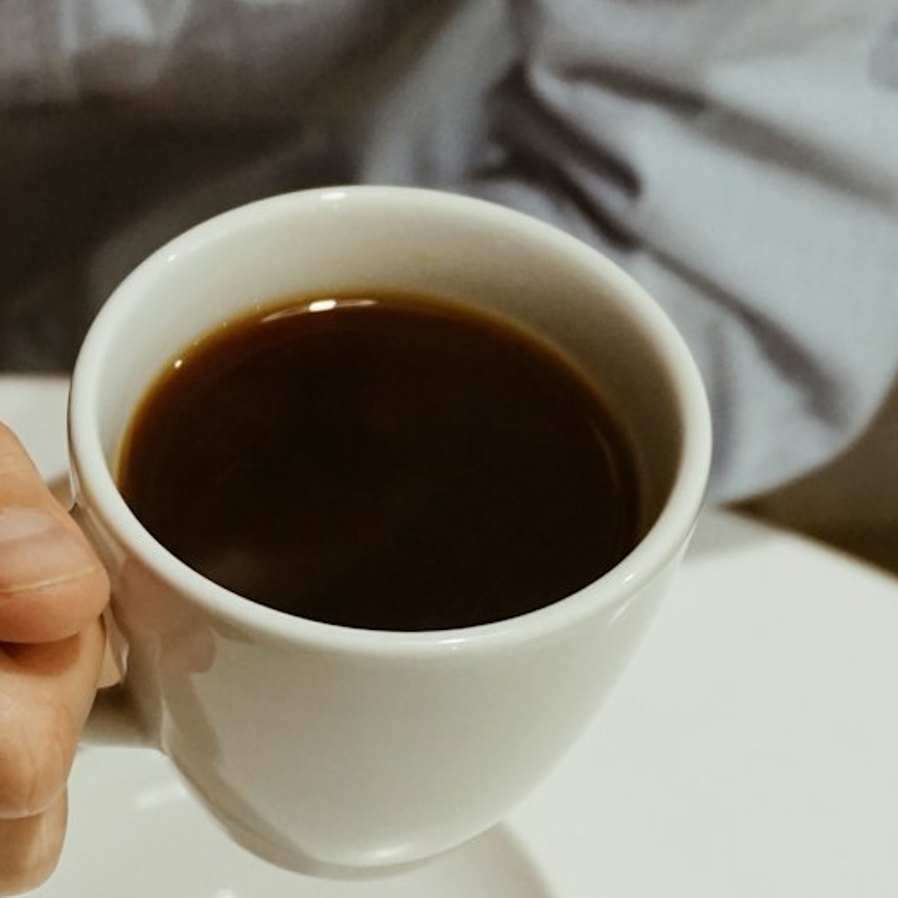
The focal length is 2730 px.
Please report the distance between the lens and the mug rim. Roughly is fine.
15 in
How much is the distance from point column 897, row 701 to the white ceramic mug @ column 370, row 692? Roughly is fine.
11 in
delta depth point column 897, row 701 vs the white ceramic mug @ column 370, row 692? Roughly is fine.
9 in
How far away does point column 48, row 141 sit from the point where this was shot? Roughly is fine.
27 in
